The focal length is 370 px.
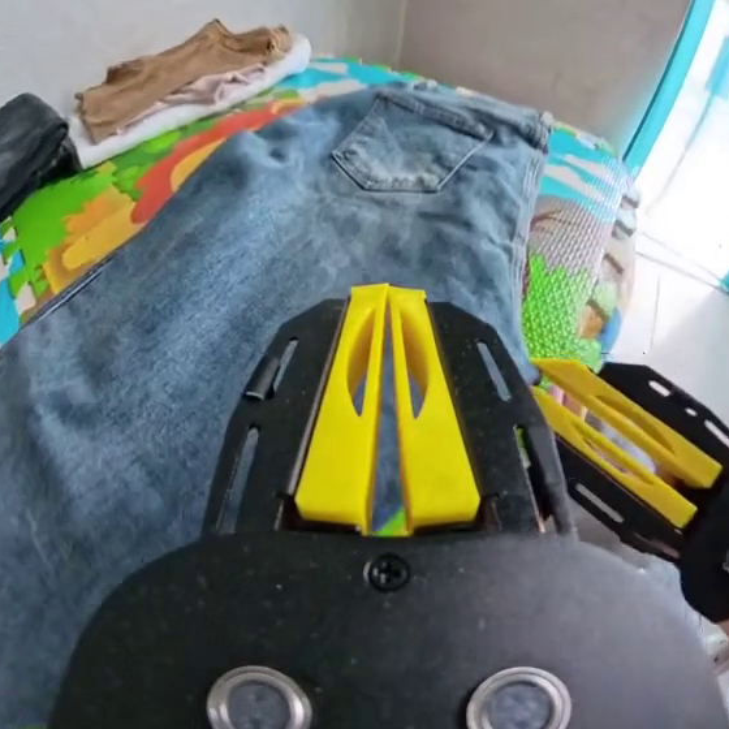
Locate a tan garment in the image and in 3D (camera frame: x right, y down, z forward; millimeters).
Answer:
(185, 69), at (-366, -538, 504)

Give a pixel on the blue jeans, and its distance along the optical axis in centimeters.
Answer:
(159, 375), 24.1 centimeters

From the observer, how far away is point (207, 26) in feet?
1.861

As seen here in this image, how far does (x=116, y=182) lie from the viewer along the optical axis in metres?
0.427

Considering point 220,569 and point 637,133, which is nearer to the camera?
point 220,569

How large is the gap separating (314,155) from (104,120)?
0.432m

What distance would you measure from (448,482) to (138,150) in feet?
2.203

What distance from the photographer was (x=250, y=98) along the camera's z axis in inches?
22.08

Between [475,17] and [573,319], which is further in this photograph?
[475,17]

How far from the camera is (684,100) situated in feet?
2.806

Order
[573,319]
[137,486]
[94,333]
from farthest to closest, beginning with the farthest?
[573,319], [94,333], [137,486]

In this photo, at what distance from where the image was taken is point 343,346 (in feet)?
0.323

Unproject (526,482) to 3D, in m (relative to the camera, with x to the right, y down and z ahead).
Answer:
(0.031, 0.024, 0.067)

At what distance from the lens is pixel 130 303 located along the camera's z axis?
0.853ft

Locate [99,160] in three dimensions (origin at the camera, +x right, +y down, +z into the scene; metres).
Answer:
(-0.447, -0.302, 0.448)

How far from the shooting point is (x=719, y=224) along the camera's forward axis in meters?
1.146

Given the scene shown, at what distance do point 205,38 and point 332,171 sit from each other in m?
0.607

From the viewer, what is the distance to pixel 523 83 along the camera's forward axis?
115.8cm

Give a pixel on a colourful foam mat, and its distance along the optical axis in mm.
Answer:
(81, 220), 388 mm

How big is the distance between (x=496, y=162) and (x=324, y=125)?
0.228m
